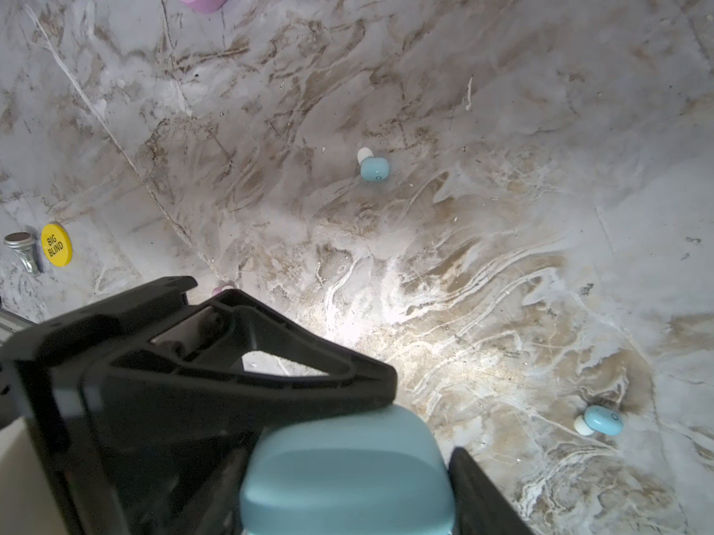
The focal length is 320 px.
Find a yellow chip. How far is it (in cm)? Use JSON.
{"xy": [56, 246], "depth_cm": 40.2}
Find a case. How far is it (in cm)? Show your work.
Position in the image: (348, 489)
Edge pixels: (240, 516), (448, 477)
Apparent size = √((448 - 240)² + (516 - 477)²) = 212 px
Real size ≈ 5.5 cm
Distance = focal length × real size / apparent size = 320 × 5.5 / 212 = 8.3 cm
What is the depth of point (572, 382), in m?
0.23
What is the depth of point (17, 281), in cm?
46.0
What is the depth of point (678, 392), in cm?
20.9
